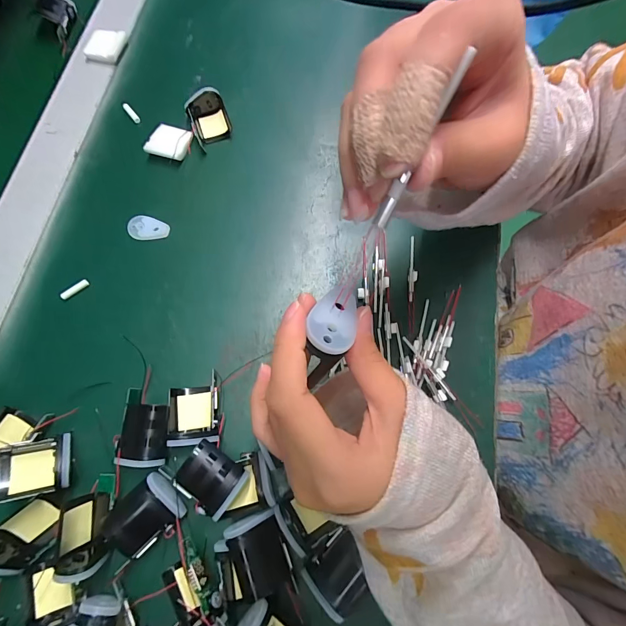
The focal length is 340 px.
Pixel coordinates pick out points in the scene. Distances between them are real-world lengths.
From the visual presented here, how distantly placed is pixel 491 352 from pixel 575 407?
2.79 inches

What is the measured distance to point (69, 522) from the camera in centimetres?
22.5

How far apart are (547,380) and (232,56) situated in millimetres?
429

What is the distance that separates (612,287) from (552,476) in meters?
0.125

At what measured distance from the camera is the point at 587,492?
0.658 feet

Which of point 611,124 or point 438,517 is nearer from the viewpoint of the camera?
point 438,517

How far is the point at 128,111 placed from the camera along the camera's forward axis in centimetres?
33.2

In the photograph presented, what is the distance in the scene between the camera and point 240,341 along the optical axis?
276mm

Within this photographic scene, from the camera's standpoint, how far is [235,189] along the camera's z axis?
319 mm

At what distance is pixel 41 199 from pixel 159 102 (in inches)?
5.69

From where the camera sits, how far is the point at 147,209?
1.002 feet

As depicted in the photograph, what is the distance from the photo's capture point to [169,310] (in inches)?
11.04

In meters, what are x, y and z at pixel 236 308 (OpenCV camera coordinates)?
(-0.063, -0.004, 0.283)

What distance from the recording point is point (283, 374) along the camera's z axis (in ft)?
0.430

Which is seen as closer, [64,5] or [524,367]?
[524,367]

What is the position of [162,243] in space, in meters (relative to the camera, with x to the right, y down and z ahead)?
(-0.133, -0.062, 0.299)

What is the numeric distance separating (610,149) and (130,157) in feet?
1.253

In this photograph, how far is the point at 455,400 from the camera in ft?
0.865

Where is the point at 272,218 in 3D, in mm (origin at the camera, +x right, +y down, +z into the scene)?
(-37, -86, 313)

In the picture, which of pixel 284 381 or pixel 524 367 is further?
pixel 524 367

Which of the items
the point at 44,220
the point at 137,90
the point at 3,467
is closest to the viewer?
the point at 3,467

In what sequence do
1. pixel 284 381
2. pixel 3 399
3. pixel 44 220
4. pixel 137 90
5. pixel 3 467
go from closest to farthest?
1. pixel 284 381
2. pixel 3 467
3. pixel 3 399
4. pixel 44 220
5. pixel 137 90

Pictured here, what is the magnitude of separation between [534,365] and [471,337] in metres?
0.047
